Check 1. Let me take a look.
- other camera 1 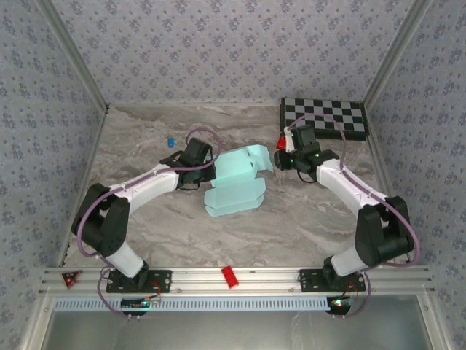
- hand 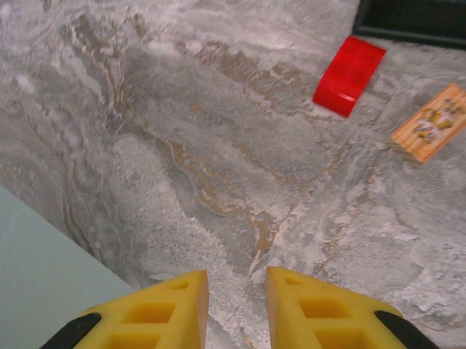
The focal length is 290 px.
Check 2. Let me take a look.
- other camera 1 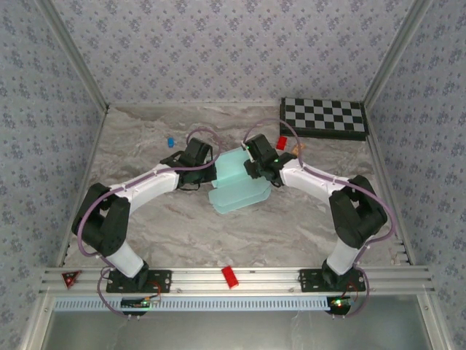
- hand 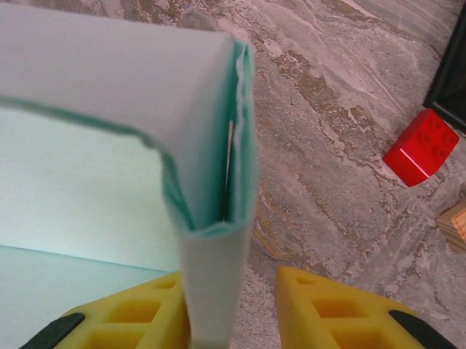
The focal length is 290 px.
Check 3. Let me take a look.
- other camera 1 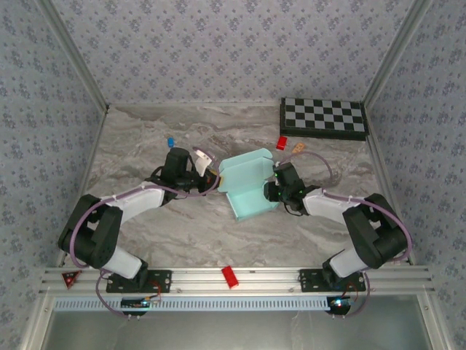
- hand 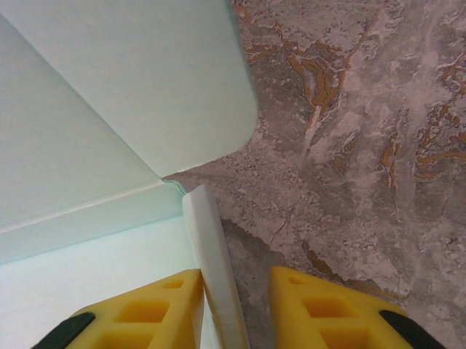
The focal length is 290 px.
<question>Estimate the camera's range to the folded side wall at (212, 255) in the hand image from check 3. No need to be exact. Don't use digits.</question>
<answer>Nine centimetres</answer>
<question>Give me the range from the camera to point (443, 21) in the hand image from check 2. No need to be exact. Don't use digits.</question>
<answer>Twenty-seven centimetres</answer>
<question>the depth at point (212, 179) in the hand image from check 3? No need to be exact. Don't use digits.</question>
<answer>Thirteen centimetres</answer>
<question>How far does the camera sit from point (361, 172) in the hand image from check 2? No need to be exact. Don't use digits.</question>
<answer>Twenty-two centimetres</answer>
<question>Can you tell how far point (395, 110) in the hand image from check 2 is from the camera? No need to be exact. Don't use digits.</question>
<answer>Twenty-four centimetres</answer>
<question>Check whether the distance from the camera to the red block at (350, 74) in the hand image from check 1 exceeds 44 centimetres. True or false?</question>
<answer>False</answer>
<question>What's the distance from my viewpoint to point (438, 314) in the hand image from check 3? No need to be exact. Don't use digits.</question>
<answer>Ten centimetres</answer>
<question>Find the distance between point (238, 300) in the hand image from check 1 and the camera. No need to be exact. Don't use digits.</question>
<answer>Twenty-one centimetres</answer>
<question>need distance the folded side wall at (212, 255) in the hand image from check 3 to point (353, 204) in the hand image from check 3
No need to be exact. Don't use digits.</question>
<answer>Six centimetres</answer>
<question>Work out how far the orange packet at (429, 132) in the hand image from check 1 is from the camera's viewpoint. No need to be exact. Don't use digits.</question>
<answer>Twenty centimetres</answer>
